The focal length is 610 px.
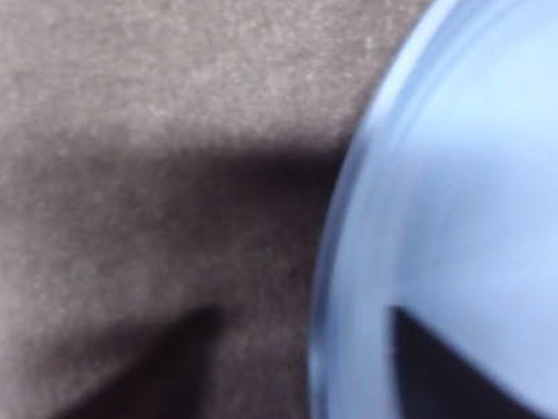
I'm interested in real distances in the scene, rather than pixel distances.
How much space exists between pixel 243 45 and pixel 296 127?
0.019 meters

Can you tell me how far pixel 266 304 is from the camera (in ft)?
0.421

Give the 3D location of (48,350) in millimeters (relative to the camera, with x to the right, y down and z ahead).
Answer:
(-42, 26, 116)

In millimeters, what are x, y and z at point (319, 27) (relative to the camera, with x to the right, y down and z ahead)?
(8, -37, 122)

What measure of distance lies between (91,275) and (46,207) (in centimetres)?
1.5

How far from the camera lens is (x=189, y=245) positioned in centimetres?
12.1

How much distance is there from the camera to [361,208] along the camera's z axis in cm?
12.7

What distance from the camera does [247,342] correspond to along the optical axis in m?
0.128

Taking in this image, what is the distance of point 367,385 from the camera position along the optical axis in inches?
5.26

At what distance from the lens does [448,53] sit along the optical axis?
125 millimetres

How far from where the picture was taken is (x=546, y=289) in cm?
14.0

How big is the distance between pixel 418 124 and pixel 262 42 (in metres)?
0.036

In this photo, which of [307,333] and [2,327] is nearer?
[2,327]

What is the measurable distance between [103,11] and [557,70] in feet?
0.309

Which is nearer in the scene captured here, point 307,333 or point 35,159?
point 35,159

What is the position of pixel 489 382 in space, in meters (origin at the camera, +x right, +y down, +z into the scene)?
(0.031, 0.025, 0.090)

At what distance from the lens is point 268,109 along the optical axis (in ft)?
0.397

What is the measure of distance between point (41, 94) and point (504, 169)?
0.307 feet

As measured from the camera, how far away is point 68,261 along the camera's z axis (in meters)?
0.114

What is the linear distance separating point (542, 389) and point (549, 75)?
2.90 inches
